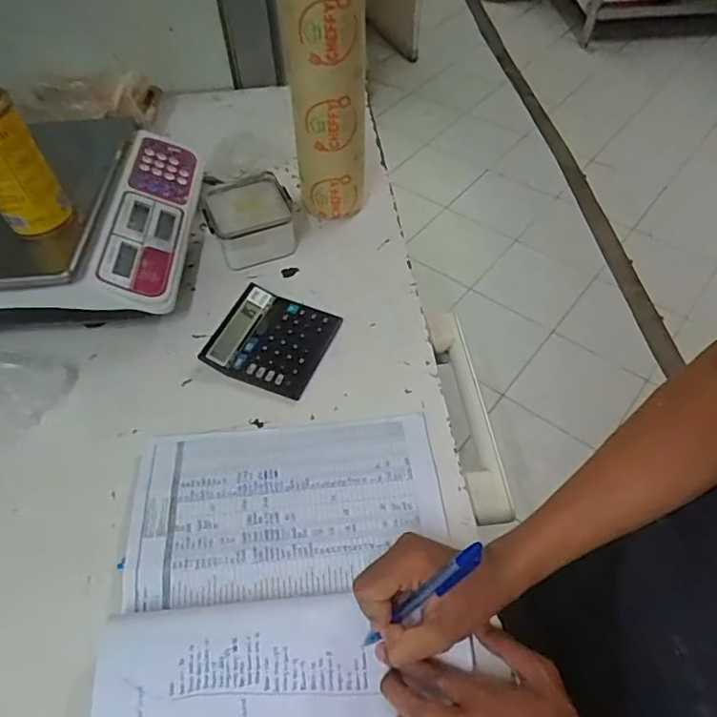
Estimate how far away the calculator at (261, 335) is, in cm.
67.2
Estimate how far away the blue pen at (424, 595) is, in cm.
44.0
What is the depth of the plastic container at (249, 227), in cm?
75.7
